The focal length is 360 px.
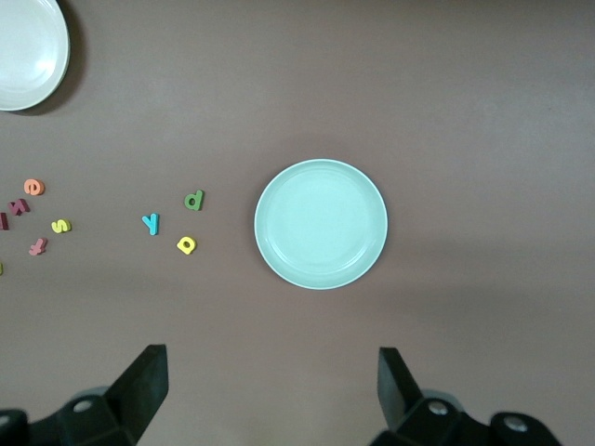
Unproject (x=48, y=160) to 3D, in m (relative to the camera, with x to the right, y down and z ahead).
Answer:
(-0.394, -0.101, 0.559)

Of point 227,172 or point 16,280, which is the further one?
point 16,280

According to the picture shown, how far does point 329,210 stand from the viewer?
55.6 centimetres

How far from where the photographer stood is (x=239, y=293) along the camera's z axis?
58.8 cm

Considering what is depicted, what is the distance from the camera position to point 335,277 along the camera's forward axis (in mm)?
568

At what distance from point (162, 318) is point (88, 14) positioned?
18.81 inches

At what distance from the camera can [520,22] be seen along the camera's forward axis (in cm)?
50.5

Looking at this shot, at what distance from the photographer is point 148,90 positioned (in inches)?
21.13

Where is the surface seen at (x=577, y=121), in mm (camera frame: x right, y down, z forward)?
(409, -152, 525)

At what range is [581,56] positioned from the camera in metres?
0.510

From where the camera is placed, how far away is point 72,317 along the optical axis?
0.605m

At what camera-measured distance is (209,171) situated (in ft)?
1.820

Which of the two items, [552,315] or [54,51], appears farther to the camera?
[552,315]

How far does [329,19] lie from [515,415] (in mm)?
541

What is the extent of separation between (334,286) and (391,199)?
6.37 inches

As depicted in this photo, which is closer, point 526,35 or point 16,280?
point 526,35

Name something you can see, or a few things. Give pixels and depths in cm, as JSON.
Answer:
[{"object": "green plate", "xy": [321, 224], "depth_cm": 56.0}]

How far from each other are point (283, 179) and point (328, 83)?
0.514 feet
